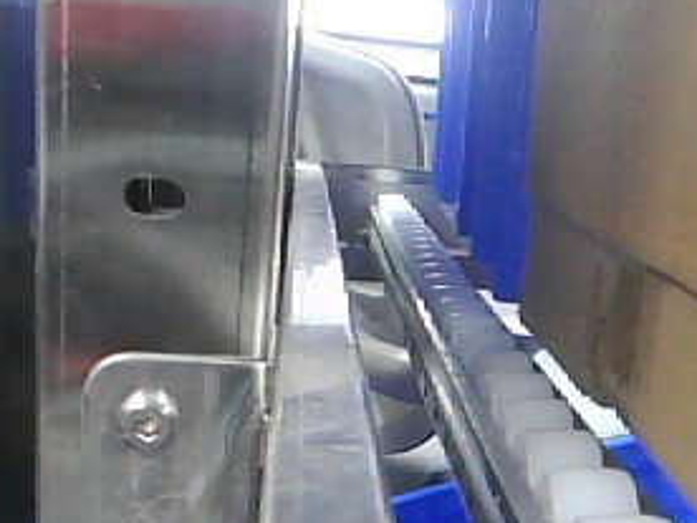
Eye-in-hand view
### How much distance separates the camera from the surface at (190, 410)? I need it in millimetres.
264 millimetres.

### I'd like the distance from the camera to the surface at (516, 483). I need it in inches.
13.8 inches.

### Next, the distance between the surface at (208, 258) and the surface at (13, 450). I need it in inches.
2.4 inches.

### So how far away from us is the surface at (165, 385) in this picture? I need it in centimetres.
26.2 centimetres.

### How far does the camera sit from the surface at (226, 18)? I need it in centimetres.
24.2 centimetres.

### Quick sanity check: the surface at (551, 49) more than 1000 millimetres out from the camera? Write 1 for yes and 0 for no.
0

